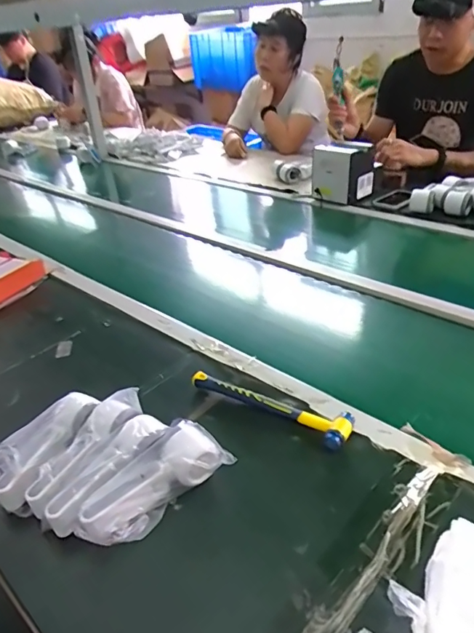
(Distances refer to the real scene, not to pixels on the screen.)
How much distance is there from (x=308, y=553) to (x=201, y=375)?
0.301m

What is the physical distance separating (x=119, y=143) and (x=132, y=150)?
0.205ft

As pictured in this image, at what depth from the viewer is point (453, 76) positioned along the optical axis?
4.869 feet

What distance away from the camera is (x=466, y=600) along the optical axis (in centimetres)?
38.5

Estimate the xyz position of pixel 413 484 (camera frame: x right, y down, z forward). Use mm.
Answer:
(205, 195, 551)

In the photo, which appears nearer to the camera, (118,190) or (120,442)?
(120,442)

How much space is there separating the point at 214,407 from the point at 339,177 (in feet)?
2.803

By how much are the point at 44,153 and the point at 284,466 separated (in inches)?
94.82

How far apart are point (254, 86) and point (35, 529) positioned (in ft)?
5.979

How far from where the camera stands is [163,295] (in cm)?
179.5

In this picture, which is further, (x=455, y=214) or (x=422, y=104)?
(x=422, y=104)

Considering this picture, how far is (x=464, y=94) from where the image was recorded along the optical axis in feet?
4.868

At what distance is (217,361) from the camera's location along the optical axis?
2.599 feet

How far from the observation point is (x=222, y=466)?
596 mm

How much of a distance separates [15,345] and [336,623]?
0.714 meters

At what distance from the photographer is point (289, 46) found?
1.770m

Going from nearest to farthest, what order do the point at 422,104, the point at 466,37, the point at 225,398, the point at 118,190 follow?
the point at 225,398 < the point at 466,37 < the point at 422,104 < the point at 118,190

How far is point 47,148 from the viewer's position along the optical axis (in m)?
2.369

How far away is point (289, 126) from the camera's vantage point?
6.117 feet

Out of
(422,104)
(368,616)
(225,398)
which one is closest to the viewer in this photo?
(368,616)

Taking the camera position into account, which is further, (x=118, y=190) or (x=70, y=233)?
(x=118, y=190)

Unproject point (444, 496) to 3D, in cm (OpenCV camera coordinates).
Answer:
(23.0, 19.9, 52.5)

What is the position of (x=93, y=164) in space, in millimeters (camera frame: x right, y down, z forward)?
(-590, -626, 1948)
